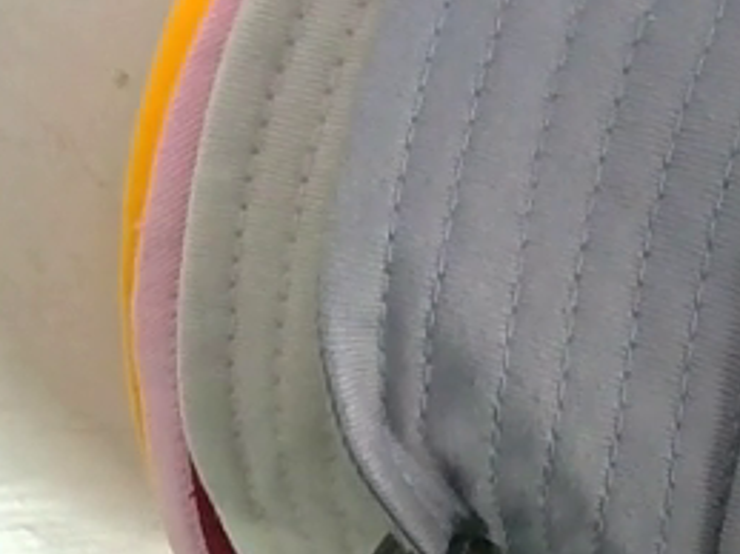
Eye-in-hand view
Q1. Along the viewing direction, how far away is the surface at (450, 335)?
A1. 13.0 cm

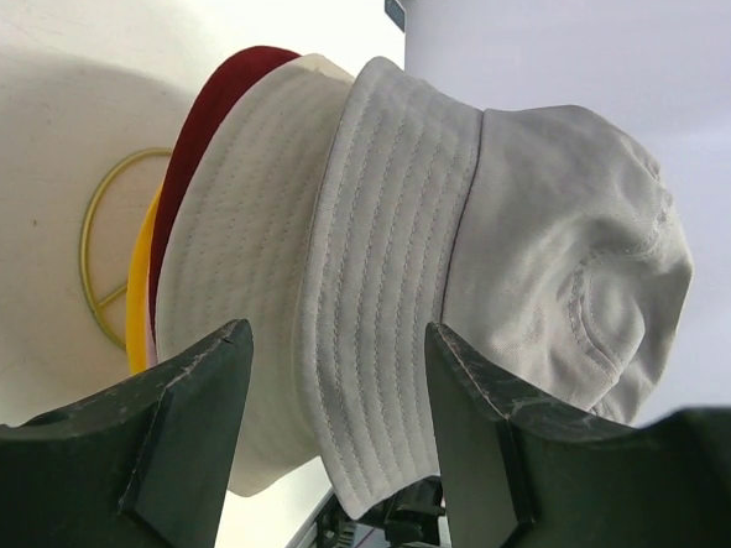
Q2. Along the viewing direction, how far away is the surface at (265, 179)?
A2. 17.8 cm

